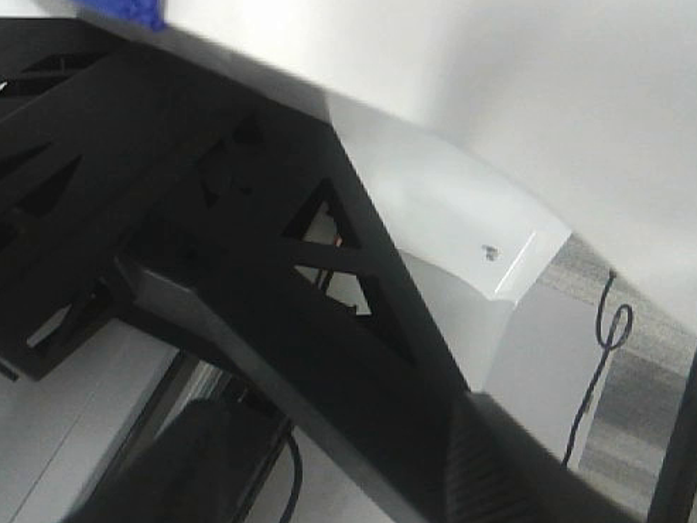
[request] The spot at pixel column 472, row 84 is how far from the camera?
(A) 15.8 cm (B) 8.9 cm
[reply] B
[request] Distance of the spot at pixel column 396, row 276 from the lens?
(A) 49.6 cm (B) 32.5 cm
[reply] B
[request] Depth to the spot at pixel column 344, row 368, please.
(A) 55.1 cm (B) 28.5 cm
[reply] B
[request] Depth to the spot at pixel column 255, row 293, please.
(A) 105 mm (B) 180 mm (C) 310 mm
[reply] C
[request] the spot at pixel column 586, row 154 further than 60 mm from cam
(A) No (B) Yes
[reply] B
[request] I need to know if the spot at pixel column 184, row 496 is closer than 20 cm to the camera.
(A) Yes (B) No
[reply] A
